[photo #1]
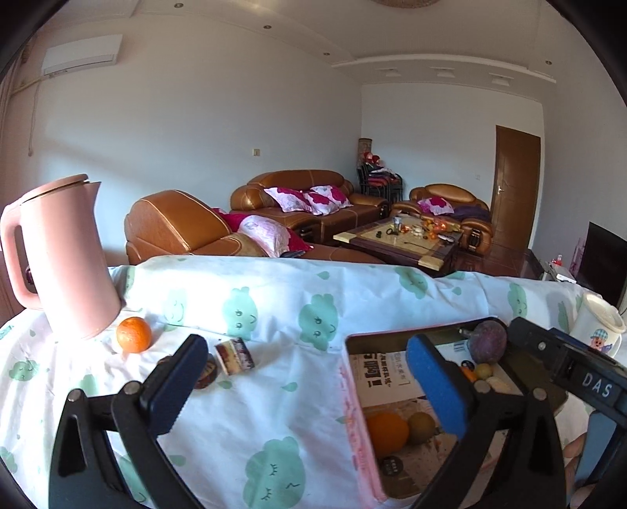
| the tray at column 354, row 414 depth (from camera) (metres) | 0.14 |
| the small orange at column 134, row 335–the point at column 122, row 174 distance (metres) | 2.14 |
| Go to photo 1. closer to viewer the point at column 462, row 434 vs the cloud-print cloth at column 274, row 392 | point at column 462, row 434 |
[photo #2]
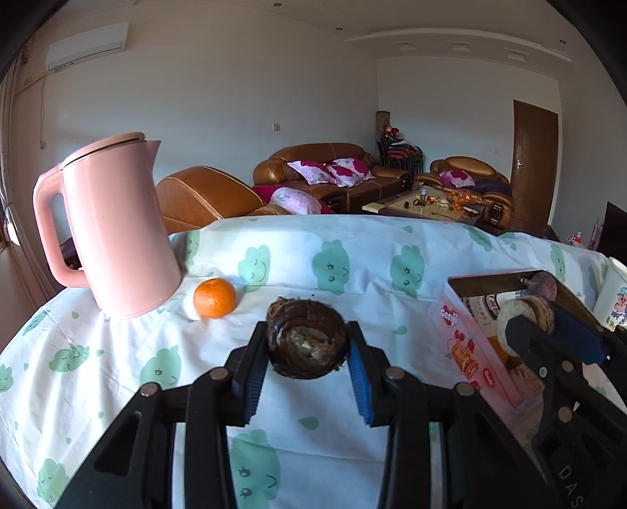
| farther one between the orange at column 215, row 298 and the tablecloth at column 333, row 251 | tablecloth |
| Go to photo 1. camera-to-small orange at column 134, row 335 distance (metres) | 0.21 |
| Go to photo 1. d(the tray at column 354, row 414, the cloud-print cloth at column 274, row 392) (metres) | 0.08 |
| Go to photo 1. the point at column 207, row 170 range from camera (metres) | 2.20 |
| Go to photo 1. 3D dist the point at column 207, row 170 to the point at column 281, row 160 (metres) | 1.07 |
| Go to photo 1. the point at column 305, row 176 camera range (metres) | 2.99 |
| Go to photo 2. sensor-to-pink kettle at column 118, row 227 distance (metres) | 0.20 |
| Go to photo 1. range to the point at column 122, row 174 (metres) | 1.53 |
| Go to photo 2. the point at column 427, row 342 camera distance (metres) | 0.20 |
